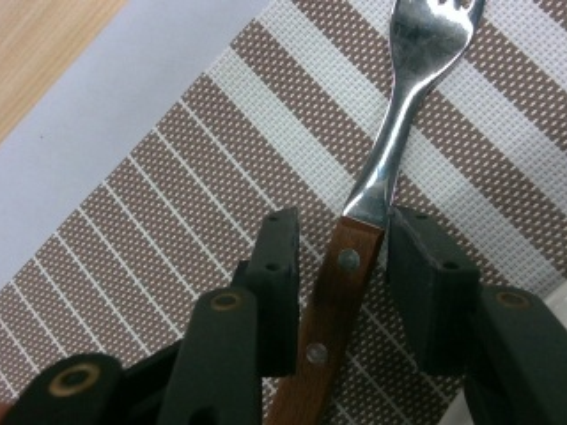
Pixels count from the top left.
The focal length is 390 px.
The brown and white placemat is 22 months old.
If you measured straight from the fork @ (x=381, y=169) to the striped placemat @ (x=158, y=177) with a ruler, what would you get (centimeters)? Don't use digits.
Seven centimetres.
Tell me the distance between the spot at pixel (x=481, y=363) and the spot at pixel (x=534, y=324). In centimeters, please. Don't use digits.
One centimetre.
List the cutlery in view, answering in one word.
Fork
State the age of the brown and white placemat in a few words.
22 months
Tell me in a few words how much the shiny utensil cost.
Can't tell from the photo
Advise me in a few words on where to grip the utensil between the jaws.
By its wooden handle
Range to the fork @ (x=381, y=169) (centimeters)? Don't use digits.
Ten centimetres.
